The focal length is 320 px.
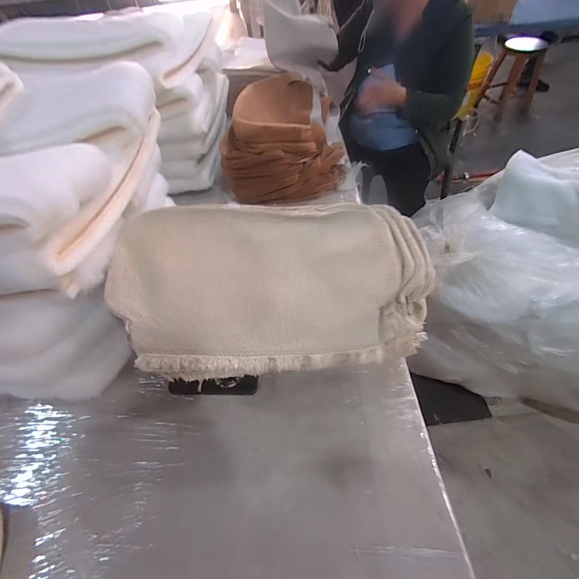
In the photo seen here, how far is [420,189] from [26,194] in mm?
1362

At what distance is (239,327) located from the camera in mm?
485

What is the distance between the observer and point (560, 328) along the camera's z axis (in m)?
0.868

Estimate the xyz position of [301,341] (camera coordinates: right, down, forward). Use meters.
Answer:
(0.018, 0.075, 0.471)

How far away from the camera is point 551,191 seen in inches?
46.05

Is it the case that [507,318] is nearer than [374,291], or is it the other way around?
[374,291]

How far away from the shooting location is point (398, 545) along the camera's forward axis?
43.6 cm

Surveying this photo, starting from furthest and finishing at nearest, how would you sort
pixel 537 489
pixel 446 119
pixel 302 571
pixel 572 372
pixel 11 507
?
pixel 446 119 > pixel 537 489 > pixel 572 372 > pixel 11 507 > pixel 302 571

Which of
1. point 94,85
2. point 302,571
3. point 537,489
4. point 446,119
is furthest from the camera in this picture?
point 446,119

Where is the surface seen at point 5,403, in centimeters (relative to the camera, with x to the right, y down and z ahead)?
(-54.4, 21.8, 62.1)

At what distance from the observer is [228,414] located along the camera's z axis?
21.98 inches

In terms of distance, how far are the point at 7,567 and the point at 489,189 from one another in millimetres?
1753

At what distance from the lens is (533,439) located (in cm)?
114.9

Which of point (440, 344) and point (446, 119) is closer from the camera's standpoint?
point (440, 344)

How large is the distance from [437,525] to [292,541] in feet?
0.670

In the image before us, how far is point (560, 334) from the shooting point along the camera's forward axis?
0.876 metres

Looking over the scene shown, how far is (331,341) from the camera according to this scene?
1.533 ft

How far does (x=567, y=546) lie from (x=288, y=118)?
1545mm

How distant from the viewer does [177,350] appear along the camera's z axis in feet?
1.547

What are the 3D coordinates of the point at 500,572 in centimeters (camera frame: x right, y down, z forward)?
(61.5, 82.4, 94.3)

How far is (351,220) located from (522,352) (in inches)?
29.41

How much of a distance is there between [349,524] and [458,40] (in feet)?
4.961
